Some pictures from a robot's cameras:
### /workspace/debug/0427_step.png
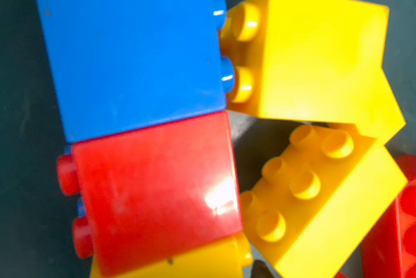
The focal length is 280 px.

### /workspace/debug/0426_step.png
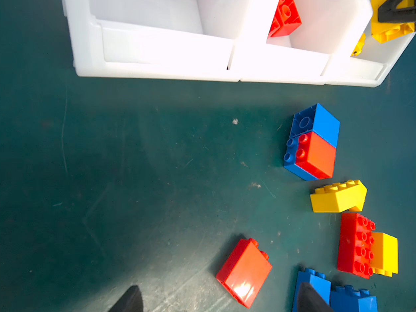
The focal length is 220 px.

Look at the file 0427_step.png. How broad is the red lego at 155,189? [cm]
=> 3.8 centimeters.
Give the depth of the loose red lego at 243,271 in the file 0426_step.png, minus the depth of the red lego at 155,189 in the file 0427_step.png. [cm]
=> 11.2 centimeters.
